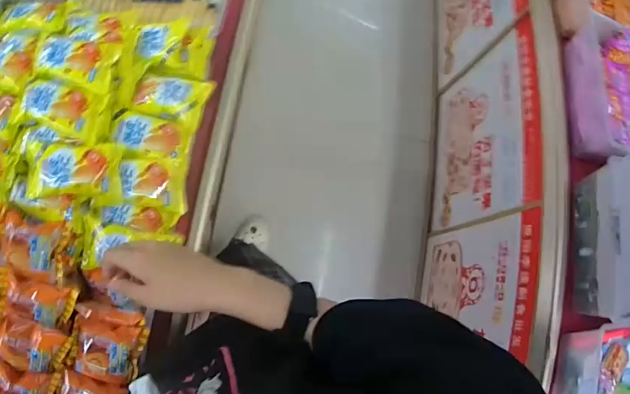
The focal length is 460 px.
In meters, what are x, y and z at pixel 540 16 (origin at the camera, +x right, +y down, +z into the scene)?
(0.557, -0.410, 0.949)

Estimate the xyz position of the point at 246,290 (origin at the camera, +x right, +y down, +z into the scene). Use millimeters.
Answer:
(-57, 81, 388)

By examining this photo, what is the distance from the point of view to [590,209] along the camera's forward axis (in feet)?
2.51

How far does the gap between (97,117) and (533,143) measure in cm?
90.2

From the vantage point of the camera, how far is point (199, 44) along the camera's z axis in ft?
1.80

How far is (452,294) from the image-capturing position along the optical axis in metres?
1.20

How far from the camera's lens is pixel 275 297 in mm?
391

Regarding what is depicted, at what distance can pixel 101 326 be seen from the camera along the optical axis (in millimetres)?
477

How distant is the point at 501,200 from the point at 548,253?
0.28 meters

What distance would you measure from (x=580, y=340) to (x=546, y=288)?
0.426 feet

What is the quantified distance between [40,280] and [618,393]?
1.01m

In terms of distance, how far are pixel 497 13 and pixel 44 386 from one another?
4.415 ft

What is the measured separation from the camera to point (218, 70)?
697mm

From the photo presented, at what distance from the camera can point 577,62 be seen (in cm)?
82.3

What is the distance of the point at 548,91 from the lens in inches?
35.61

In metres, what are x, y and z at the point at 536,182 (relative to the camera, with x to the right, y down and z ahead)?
(0.493, -0.019, 0.937)

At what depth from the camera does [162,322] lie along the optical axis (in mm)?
644
